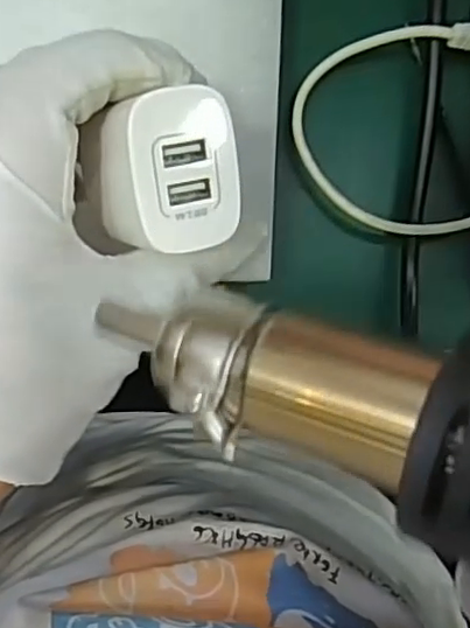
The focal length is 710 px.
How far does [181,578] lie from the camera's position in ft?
0.86

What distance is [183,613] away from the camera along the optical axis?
256 mm

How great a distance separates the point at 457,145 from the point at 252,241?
10.6 cm

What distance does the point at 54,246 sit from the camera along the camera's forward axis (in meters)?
0.18

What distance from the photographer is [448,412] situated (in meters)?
0.10

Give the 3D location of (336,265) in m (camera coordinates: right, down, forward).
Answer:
(0.038, -0.017, 0.285)

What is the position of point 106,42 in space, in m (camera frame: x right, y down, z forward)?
(-0.032, -0.064, 0.179)

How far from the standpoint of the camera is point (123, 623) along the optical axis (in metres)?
0.21

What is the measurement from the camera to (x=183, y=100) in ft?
0.59

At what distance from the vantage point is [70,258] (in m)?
0.19

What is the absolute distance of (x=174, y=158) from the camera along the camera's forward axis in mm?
182

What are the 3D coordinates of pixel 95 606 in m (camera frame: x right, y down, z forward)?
(-0.052, 0.108, 0.243)

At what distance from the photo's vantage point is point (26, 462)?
0.20 meters

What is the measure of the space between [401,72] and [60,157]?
0.16m
